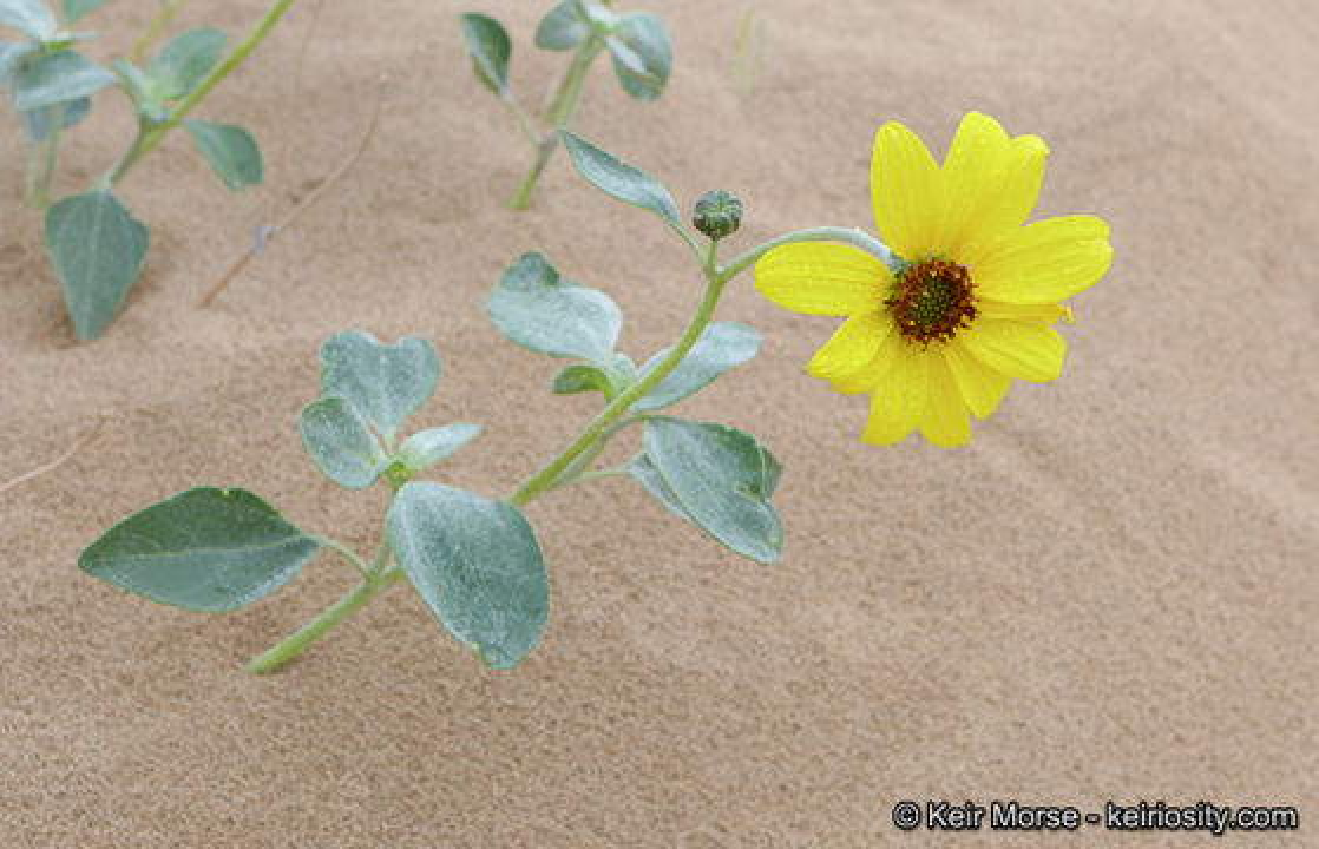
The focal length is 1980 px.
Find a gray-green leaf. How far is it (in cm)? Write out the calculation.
Position in the image: (201, 550)
Opposite edges: (79, 557), (319, 545)
Size in the image = √((319 − 79)² + (557 − 545)²) = 240 px
Real size ≈ 4.4 cm
Depth = focal length × real size ÷ size in the image = 1980 × 4.4 ÷ 240 = 36.3 cm
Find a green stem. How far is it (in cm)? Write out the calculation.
Position in the image: (579, 449)
Opposite edges: (253, 670), (838, 227)
Size in the image = √((838 − 253)² + (670 − 227)²) = 734 px
Real size ≈ 14.0 cm
Depth = focal length × real size ÷ size in the image = 1980 × 14.0 ÷ 734 = 37.8 cm
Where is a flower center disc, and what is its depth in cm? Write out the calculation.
Position in the image: (933, 300)
Opposite edges: (902, 333), (963, 267)
Size in the image = √((963 − 902)² + (333 − 267)²) = 90 px
Real size ≈ 1.5 cm
Depth = focal length × real size ÷ size in the image = 1980 × 1.5 ÷ 90 = 33.0 cm
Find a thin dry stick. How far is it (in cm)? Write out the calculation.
Position in the image: (300, 203)
Opposite edges: (204, 305), (385, 81)
Size in the image = √((385 − 204)² + (305 − 81)²) = 288 px
Real size ≈ 7.4 cm
Depth = focal length × real size ÷ size in the image = 1980 × 7.4 ÷ 288 = 50.9 cm
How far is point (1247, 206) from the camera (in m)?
0.613
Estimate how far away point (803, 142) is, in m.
0.604
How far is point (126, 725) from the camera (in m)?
0.390
